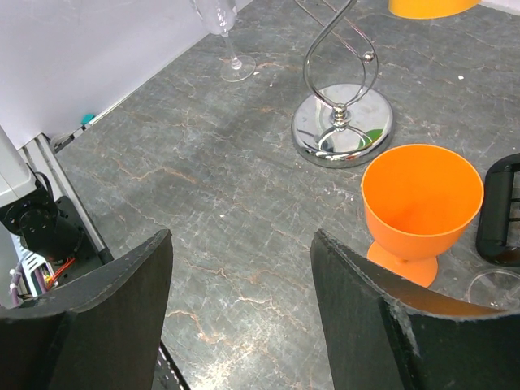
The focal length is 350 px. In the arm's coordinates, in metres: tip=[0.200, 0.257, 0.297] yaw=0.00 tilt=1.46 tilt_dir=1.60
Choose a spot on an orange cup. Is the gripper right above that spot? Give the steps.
Orange cup: at (422, 187)
Going straight down, the gripper lands at: (317, 348)
Offset right in the picture ≈ 0.120 m
Offset up in the picture ≈ 0.111 m
Picture right, in the arm's axes = (cos(yaw), sin(yaw)) = (cos(0.00), sin(0.00)) = (1.000, 0.000)
Picture up, in the arm's axes = (-sin(yaw), cos(yaw)) = (0.000, 1.000)
Move = offset right * picture right + offset up * picture up = 0.120 * (1.000, 0.000) + 0.111 * (0.000, 1.000) = (0.120, 0.111) m
Goal = tip + move = (0.200, 0.257) + (0.120, 0.111) = (0.320, 0.368) m
Length of the move = sqrt(0.120^2 + 0.111^2) = 0.163 m
Lined up (within 0.02 m)? 0.163 >= 0.02, so no
